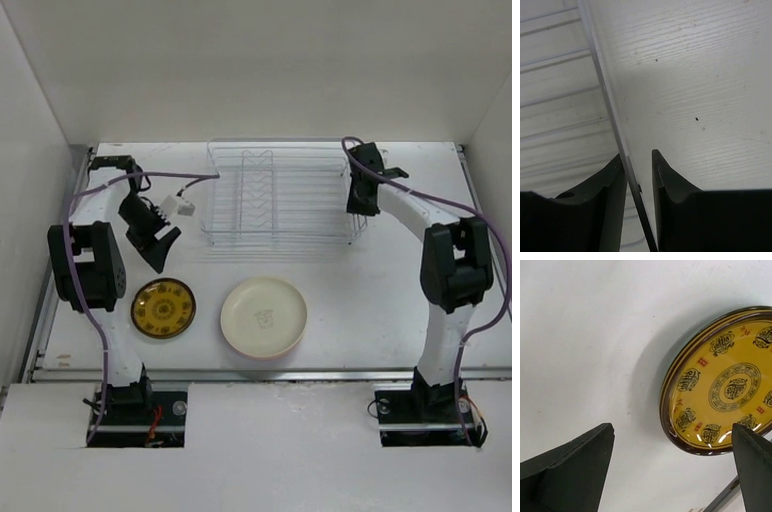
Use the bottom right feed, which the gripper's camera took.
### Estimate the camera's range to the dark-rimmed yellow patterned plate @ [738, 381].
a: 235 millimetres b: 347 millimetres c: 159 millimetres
a

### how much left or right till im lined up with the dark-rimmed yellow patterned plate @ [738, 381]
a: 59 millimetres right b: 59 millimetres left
a

